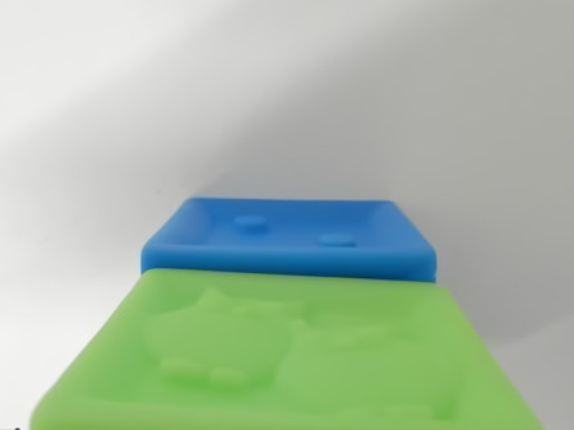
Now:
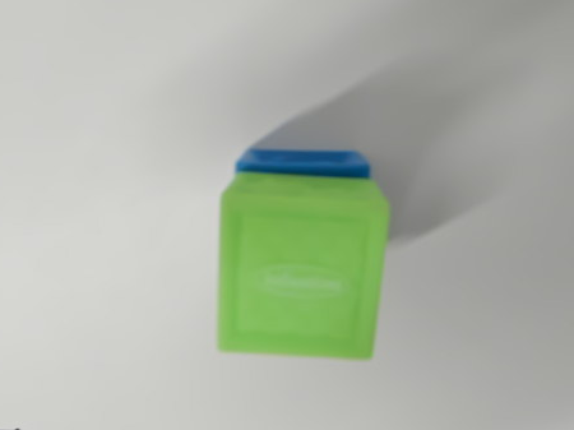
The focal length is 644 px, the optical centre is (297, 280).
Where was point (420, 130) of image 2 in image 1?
[510, 163]
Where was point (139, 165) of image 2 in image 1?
out of view
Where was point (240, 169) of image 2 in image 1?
[151, 265]
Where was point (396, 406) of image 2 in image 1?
out of view
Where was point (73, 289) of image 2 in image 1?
out of view
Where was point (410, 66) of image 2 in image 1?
[495, 42]
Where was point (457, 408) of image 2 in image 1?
out of view
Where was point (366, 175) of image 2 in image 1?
[432, 277]
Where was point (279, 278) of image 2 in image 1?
out of view
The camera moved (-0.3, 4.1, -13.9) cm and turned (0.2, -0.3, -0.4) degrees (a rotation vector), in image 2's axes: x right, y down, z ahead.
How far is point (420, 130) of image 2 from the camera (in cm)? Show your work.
In image 1: (510, 163)
Lens distortion: small
With the camera's turn undone = (510, 163) rotated by (-0.2, 0.3, 0.4) degrees = (514, 167)
Shift in x = 514 − 420 = 94 px
Pixels from centre = 514 − 297 = 217 px
Depth = (focal length × move right − pixels from centre × move ahead) / shift = (644 × (-0.3) − 217 × (-13.9)) / 94 = (-193.2 − (-3016.3)) / 94 = 2823.1 / 94 = 30.0 cm
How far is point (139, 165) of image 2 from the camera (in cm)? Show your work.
In image 1: out of view, so can't triangulate
Estimated depth ≈ 30.5 cm
